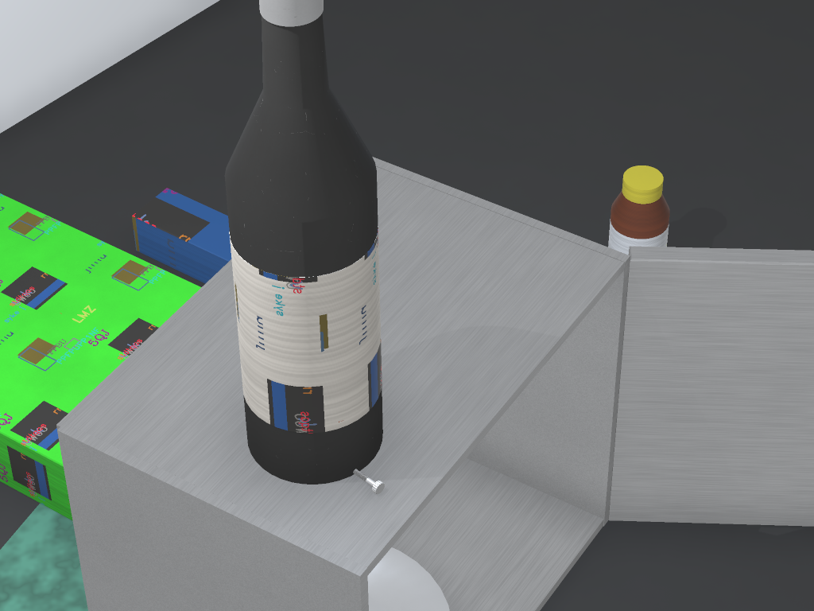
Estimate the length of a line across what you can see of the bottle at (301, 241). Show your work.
Actual size ≈ 7.4 cm
Opposite edges: (230, 243), (377, 239)
Size in pixels = sqrt((377 - 230)^2 + (243 - 239)^2) = 147 px
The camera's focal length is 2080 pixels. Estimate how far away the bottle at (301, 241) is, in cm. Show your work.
Distance = focal length * actual size / size in pixels = 2080 * 7.4 / 147 = 104.7 cm
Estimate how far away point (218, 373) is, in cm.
120.3
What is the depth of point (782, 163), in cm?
173.1
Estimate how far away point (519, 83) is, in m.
1.82
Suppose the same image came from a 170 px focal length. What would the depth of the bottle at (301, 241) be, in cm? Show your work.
Distance = focal length * actual size / size in pixels = 170 * 7.4 / 147 = 8.6 cm
